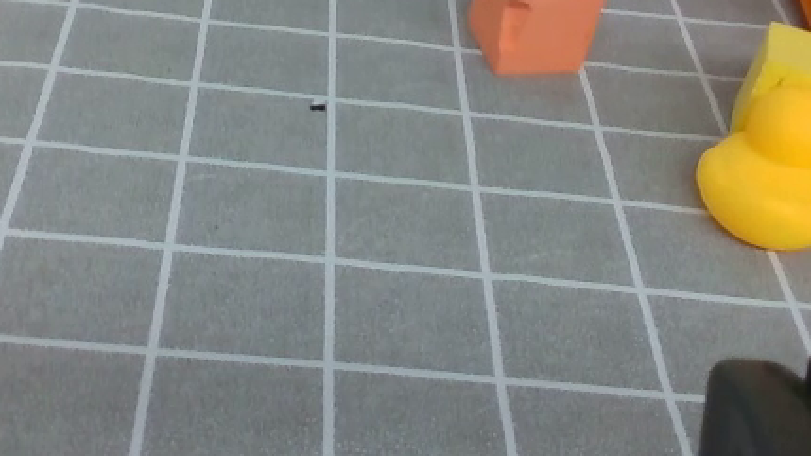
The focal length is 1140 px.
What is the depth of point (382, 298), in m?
0.350
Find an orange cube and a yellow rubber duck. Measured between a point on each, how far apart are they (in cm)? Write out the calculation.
Orange cube: at (535, 4), depth ~ 42.4 cm
Yellow rubber duck: at (766, 184), depth ~ 38.1 cm
Gap in the image plane ~ 9.5 cm
Depth gap = 42.4 - 38.1 = 4.3 cm
Total distance = sqrt(gap in the image plane**2 + depth gap**2) = sqrt(9.5**2 + 4.3**2) = 10.4 cm
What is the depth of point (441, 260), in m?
0.366
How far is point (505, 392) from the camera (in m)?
0.329
